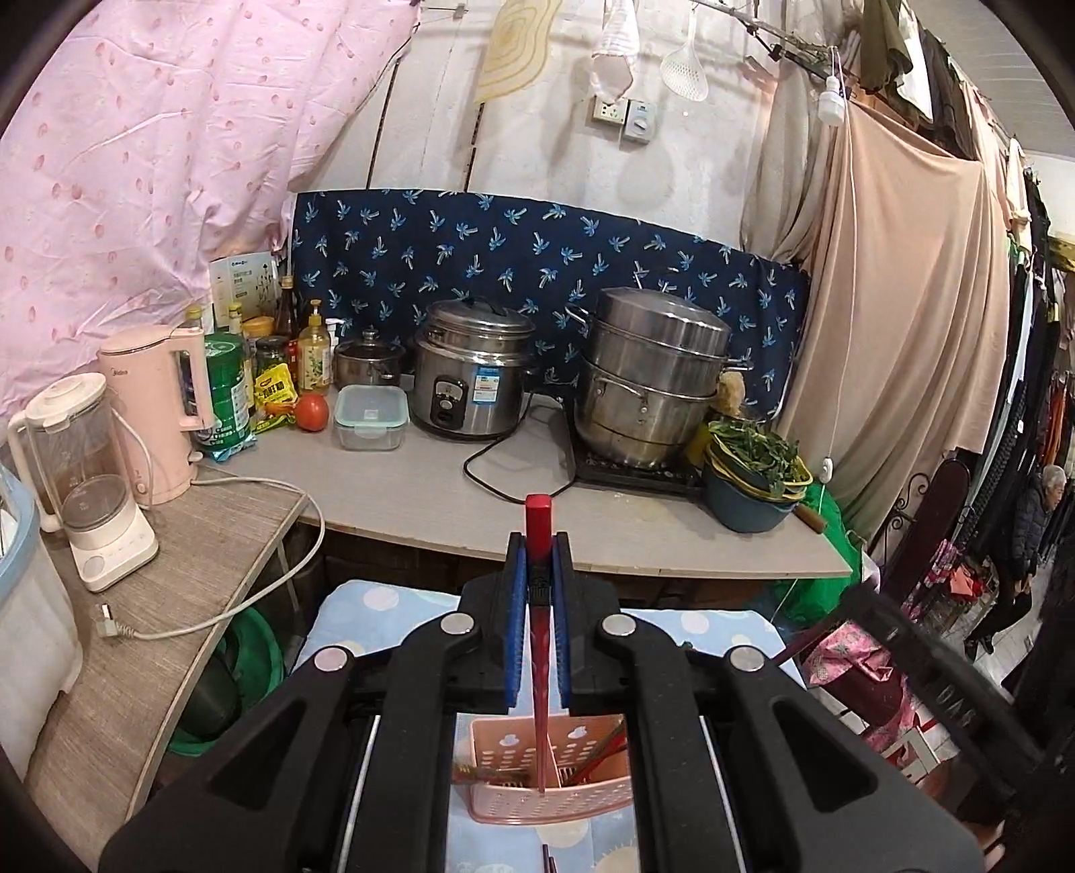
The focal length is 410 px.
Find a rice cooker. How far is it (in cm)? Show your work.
Pixel: (471, 377)
Opposite edges: (416, 363), (523, 377)
Size in pixels = √((523 - 416)² + (377 - 363)²) = 108 px
Actual size ≈ 22.2 cm
Distance = focal length × actual size / size in pixels = 410 × 22.2 / 108 = 84.3 cm
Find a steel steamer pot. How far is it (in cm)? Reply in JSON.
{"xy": [652, 377], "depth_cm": 71.2}
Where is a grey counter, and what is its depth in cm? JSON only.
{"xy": [417, 484], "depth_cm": 69.1}
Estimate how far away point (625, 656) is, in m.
0.071
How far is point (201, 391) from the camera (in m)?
0.446
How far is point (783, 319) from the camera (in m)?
0.964
